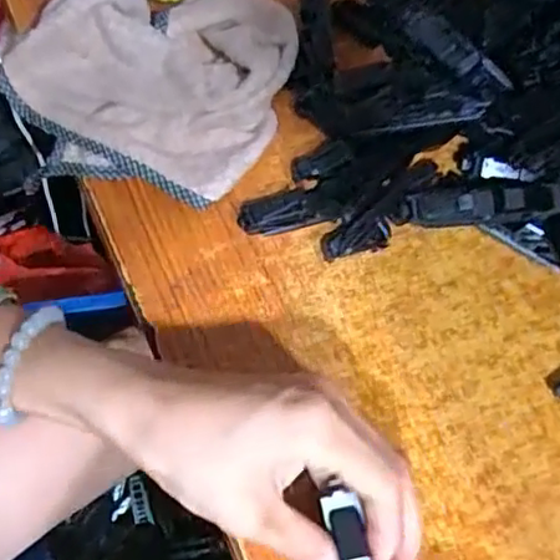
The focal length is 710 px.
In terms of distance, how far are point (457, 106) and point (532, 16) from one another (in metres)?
0.082

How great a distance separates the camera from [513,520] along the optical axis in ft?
1.123

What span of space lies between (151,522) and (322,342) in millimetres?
537

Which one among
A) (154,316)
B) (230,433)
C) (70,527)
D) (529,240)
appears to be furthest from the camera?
(70,527)

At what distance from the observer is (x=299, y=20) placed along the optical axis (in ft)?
1.448

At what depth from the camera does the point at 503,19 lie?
40.9 cm

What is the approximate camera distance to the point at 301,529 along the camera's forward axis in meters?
0.285

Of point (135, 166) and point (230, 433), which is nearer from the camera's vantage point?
point (230, 433)

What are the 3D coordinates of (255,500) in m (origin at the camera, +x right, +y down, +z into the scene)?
(-0.011, 0.082, 0.274)

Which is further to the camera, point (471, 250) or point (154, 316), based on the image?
point (471, 250)

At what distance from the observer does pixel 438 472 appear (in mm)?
346

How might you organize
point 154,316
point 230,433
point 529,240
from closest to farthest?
point 230,433, point 154,316, point 529,240

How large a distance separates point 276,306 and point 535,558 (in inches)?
6.22

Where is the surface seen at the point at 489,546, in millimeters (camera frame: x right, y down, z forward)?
(89, 116, 336)

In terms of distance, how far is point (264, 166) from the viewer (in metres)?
0.394

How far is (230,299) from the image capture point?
363 mm

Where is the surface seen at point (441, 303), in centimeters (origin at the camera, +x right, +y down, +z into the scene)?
(7.9, 1.0, 37.9)

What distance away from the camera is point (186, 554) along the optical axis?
0.789m

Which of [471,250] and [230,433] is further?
[471,250]

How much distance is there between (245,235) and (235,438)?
135 mm

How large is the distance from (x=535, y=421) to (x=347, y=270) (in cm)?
11.2

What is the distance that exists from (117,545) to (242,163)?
56.6 cm

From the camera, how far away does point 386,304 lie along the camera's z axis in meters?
0.376
